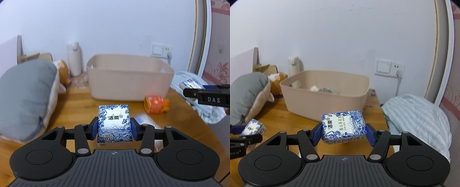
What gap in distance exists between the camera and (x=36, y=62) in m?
0.283

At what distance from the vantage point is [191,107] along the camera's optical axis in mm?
344

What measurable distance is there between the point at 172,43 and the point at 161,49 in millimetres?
111

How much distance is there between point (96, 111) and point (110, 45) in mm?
385

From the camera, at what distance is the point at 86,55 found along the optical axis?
0.547 meters

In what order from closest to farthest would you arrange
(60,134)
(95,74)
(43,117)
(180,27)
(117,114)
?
(60,134)
(117,114)
(43,117)
(95,74)
(180,27)

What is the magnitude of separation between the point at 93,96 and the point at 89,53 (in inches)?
11.97

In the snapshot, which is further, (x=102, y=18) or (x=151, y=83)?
(x=102, y=18)

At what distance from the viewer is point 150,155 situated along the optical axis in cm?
5.8

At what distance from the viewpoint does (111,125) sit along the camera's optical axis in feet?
0.439

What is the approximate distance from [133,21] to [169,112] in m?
0.495

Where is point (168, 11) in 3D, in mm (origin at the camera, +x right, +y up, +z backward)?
(336, 523, -456)

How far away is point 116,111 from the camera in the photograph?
0.488 feet

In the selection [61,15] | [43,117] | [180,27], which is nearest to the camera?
[43,117]

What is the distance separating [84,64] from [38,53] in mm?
278

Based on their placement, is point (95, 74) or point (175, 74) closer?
point (95, 74)

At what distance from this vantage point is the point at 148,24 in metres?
0.504

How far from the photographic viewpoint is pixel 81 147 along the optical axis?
6.5cm

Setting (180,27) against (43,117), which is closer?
(43,117)

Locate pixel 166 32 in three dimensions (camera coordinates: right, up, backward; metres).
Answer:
(0.326, 0.395, -0.540)

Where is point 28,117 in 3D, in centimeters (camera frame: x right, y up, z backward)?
(-20.5, -5.5, -19.1)

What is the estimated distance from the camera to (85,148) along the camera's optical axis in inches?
2.50

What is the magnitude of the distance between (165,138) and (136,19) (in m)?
0.608
